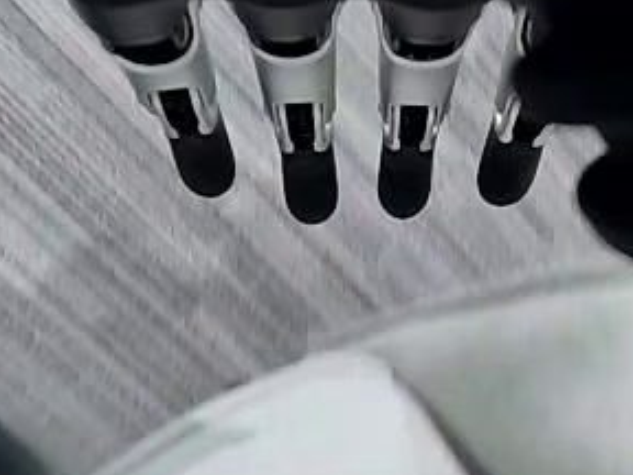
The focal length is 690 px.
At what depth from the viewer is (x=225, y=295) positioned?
63.1 centimetres

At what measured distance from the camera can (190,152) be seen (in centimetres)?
16.5

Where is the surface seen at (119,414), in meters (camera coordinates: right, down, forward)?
(-0.167, 0.152, 0.581)

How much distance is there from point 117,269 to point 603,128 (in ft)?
1.892

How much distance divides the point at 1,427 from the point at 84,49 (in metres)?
0.329

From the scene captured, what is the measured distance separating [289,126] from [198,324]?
468 millimetres

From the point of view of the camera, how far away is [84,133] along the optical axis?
613mm

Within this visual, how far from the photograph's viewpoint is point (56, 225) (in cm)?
59.0

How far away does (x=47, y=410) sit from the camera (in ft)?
1.845

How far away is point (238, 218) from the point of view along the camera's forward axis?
64.9 cm

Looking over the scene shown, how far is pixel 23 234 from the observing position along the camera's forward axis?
1.904 ft

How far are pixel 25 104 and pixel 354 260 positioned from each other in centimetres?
32.3

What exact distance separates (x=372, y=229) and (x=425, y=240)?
0.062m

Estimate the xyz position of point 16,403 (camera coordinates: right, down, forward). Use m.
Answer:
(-0.242, 0.135, 0.555)

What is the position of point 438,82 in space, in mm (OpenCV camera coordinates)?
(27, -34, 154)

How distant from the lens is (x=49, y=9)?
623mm

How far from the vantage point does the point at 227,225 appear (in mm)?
644
